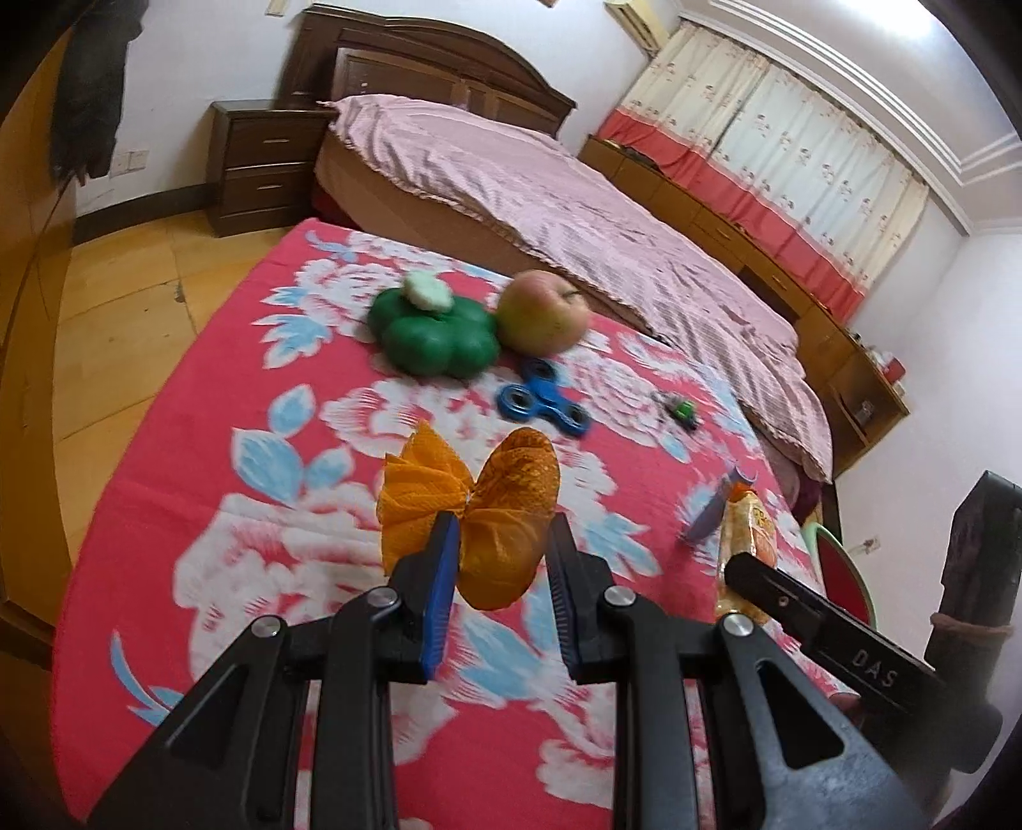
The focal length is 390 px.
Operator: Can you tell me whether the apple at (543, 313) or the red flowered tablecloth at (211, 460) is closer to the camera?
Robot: the red flowered tablecloth
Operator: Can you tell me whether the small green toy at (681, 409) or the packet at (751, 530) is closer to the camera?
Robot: the packet
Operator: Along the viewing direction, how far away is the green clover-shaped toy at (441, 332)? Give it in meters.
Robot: 0.242 m
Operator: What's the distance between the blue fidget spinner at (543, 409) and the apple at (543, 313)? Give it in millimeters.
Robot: 68 mm
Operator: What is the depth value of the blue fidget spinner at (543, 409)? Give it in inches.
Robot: 10.6 in
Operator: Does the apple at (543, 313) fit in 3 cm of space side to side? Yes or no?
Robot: no
